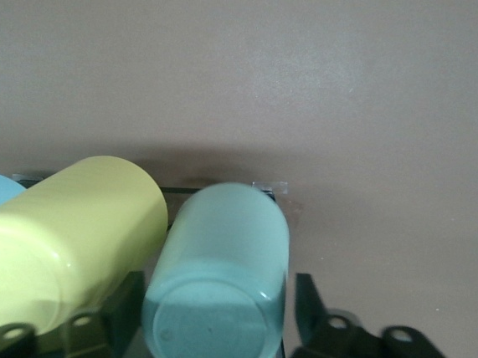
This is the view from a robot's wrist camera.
**Estimate the straight-line distance from the gripper tips to the light blue cup at [214, 300].
(A) 0.010 meters
(B) 0.042 meters
(C) 0.016 meters
(D) 0.026 meters**
B

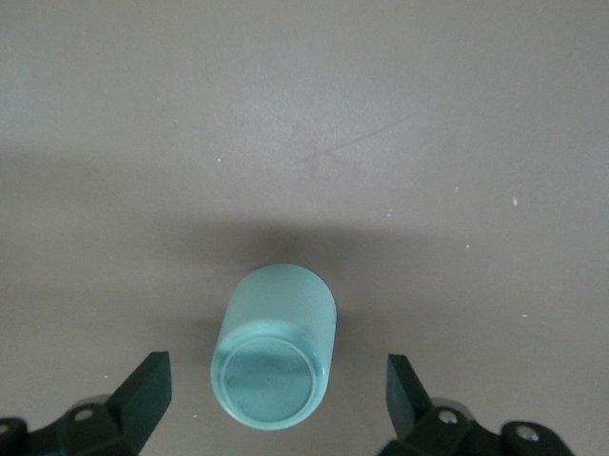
**Estimate the straight-line distance from the gripper tips to the light blue cup. Measure in metres.**
0.006 meters

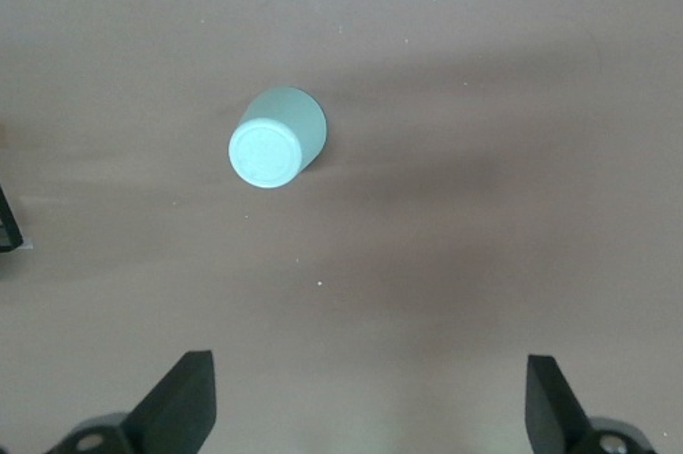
**Estimate the straight-line distance from the gripper tips to the light blue cup.
(A) 0.375 meters
(B) 0.266 meters
(C) 0.189 meters**
B

